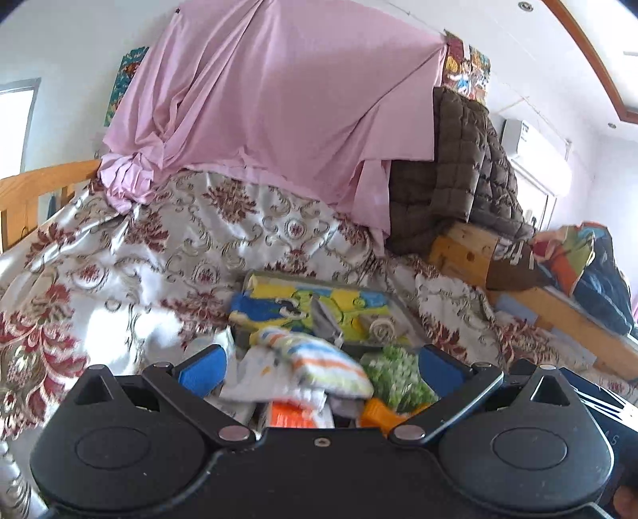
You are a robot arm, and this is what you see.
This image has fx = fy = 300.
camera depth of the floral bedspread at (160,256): 58.6 centimetres.
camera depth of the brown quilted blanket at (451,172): 85.9 centimetres.
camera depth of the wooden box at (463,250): 85.1 centimetres.
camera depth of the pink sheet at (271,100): 102.6 centimetres.
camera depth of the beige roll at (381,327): 52.4 centimetres.
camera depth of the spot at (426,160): 92.1 centimetres.
